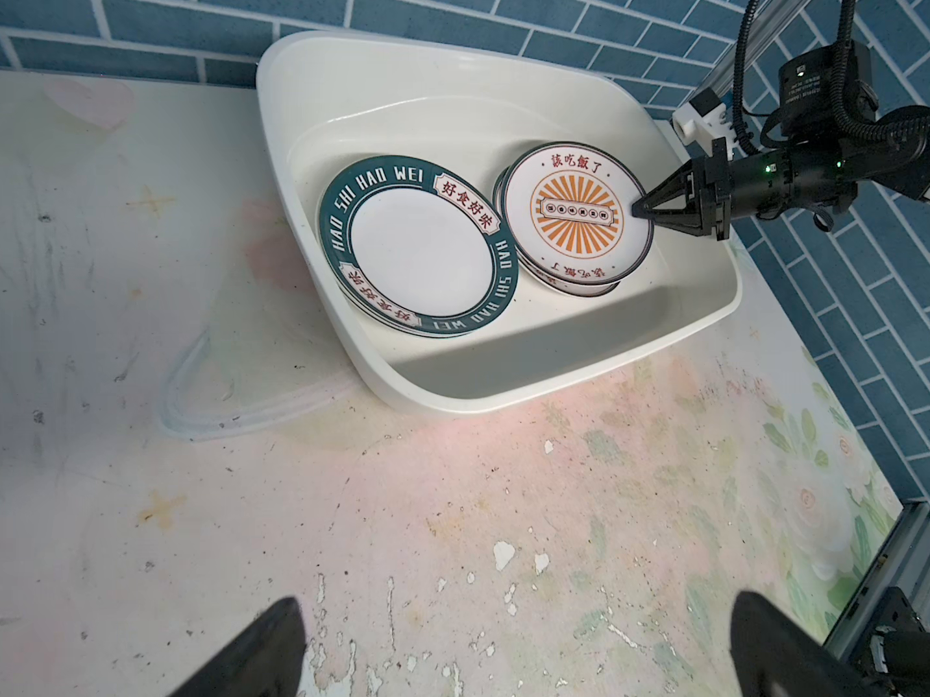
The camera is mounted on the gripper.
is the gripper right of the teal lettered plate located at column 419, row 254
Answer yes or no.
yes
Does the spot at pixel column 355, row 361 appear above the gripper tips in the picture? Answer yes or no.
Yes.
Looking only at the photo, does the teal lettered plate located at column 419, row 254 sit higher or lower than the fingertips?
In the photo, the teal lettered plate located at column 419, row 254 appears higher than the fingertips.
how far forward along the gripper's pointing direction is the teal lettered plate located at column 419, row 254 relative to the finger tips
That'd be 32.8 centimetres.
